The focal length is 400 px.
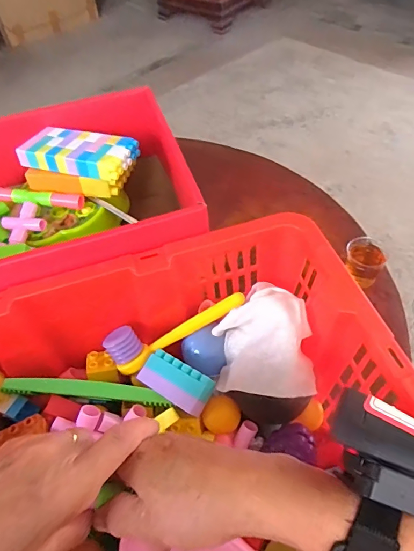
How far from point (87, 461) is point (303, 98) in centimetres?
180.5

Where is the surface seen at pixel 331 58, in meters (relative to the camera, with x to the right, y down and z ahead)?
(0.527, -0.925, 1.779)

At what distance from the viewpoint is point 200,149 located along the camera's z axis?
777 mm

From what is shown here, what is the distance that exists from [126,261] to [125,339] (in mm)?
83

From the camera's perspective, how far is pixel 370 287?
0.544 meters

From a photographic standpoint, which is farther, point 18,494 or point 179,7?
point 179,7

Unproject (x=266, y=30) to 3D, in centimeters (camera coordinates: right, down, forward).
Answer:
(30.0, -125.6, 213.3)

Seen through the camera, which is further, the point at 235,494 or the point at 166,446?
the point at 166,446

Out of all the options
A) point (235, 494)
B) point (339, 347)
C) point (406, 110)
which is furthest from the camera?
point (406, 110)

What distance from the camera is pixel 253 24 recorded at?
7.088ft

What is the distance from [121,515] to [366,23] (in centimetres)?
246.7

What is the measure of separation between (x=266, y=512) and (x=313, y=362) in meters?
0.209

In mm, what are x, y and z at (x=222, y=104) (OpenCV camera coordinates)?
(63, -746, 1799)

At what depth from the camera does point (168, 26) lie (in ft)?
6.965

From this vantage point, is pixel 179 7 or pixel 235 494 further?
pixel 179 7

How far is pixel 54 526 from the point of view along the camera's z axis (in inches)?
8.21

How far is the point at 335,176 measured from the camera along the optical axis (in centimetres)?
143.0

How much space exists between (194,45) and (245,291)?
202.6 centimetres

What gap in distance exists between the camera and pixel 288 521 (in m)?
0.196

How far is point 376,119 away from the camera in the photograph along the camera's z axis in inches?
64.26

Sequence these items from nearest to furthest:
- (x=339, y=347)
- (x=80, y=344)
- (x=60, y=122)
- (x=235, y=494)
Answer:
(x=235, y=494), (x=339, y=347), (x=80, y=344), (x=60, y=122)

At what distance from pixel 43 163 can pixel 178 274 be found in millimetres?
246

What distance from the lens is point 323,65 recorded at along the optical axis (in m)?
1.787
